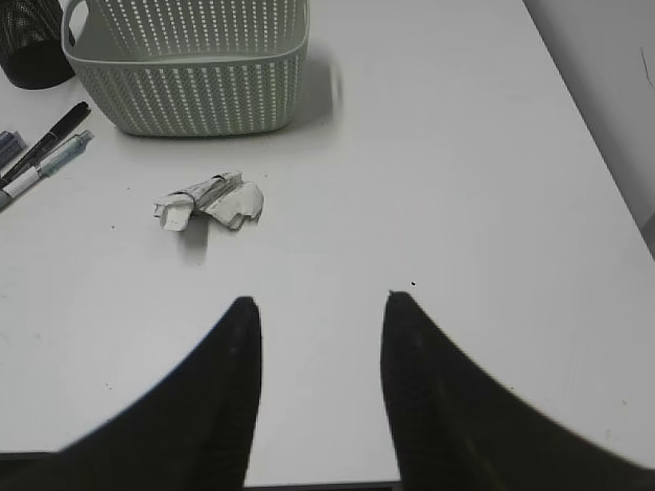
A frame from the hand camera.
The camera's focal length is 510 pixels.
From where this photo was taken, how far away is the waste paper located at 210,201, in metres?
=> About 0.421 metres.
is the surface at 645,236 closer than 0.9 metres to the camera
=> yes
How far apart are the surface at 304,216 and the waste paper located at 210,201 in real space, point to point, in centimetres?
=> About 7.8 centimetres, straight-line.
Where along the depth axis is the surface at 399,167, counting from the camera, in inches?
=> Maybe 18.3 inches.
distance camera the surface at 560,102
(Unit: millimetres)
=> 515 millimetres from the camera.
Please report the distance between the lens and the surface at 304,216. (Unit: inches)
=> Maybe 17.0 inches.
